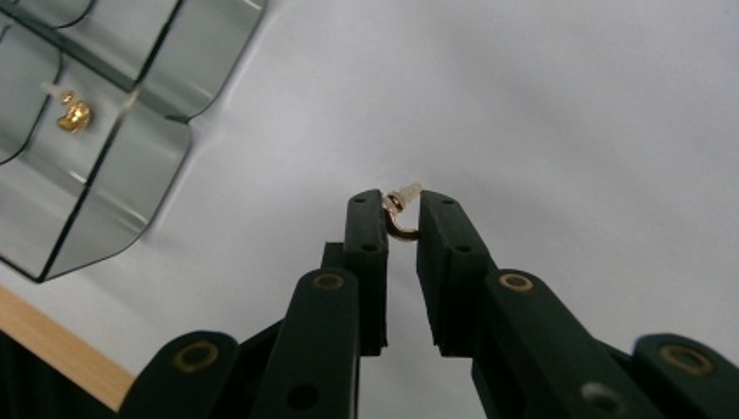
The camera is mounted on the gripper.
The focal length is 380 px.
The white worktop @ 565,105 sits 13.8 cm from the camera.
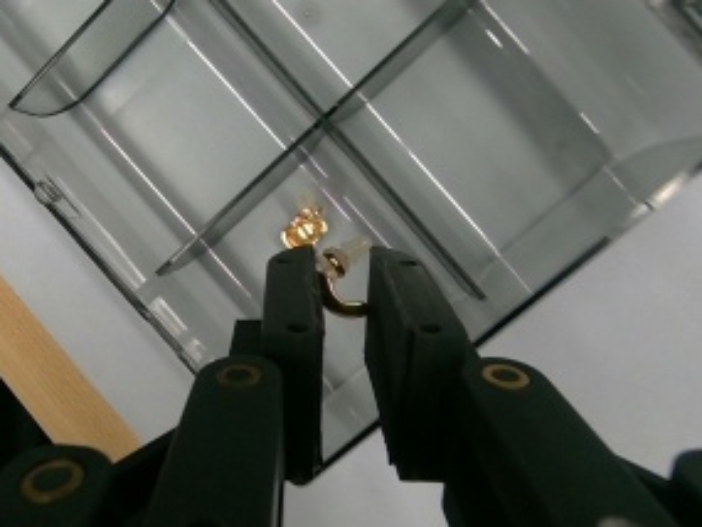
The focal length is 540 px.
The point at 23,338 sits 17.7 cm from the camera.
